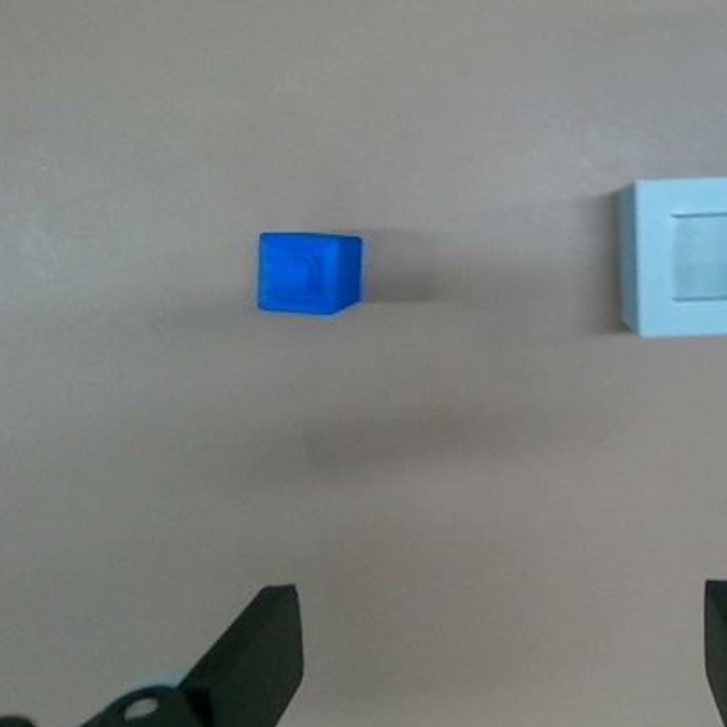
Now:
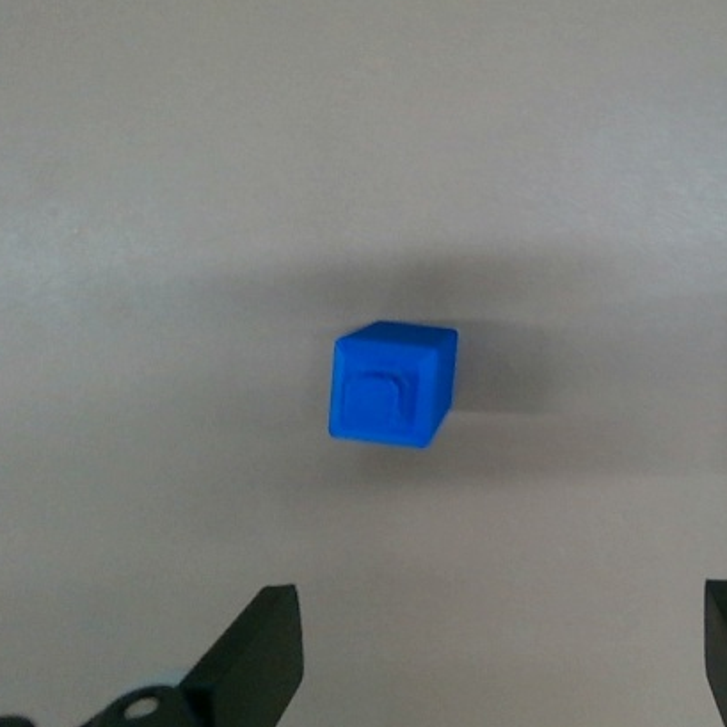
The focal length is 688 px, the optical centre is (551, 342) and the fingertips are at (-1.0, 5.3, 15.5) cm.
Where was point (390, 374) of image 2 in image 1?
[301, 257]
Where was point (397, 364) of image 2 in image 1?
[307, 251]
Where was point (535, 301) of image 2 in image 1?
[423, 212]
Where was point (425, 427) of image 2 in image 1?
[332, 298]
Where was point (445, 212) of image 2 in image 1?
[347, 143]
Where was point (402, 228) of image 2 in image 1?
[313, 156]
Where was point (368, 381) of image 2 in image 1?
[284, 261]
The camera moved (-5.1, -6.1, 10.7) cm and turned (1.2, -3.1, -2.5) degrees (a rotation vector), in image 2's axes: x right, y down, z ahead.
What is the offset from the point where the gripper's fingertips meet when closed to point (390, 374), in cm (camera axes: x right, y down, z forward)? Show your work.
Same point in image 1: (301, 257)
Lens distortion: small
With the camera's turn undone = (301, 257) rotated by (-1.2, 3.1, 2.5) degrees = (346, 263)
Parallax in y = 263 - 374 = -111 px
Pixels from centre = 263 - 342 = -79 px
Depth = (focal length * move down - pixels from centre * move ahead) / parallax = (688 * (-6.1) - (-79) * 10.7) / (-111) = (-4196.8 - (-845.3)) / (-111) = -3351.5 / (-111) = 30.2 cm
Right of the camera = (x - centre x) * depth / focal length = (390 - 551) * 30.2 / 688 = -7.1 cm
Down from the camera = (y - centre y) * depth / focal length = (374 - 342) * 30.2 / 688 = 1.4 cm
Offset = (right, down, depth) - fingertips = (-7.1, 1.4, 30.2) - (-1.0, 5.3, 15.5) = (-6.1, -3.9, 14.7) cm
Between the fingers? no
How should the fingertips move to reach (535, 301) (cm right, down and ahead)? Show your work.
Same point in image 1: (423, 212)
Lens distortion: small
With the camera's turn undone = (423, 212) rotated by (-1.2, 3.1, 2.5) degrees = (467, 223)
Parallax in y = 223 - 301 = -78 px
Pixels from centre = 223 - 342 = -119 px
Depth = (focal length * move down - pixels from centre * move ahead) / parallax = (688 * (-6.1) - (-119) * 10.7) / (-78) = (-4196.8 - (-1273.3)) / (-78) = -2923.5 / (-78) = 37.5 cm
Right of the camera = (x - centre x) * depth / focal length = (535 - 551) * 37.5 / 688 = -0.9 cm
Down from the camera = (y - centre y) * depth / focal length = (301 - 342) * 37.5 / 688 = -2.2 cm
Offset = (right, down, depth) - fingertips = (-0.9, -2.2, 37.5) - (-1.0, 5.3, 15.5) = (0.1, -7.5, 22.0) cm
Between the fingers? no
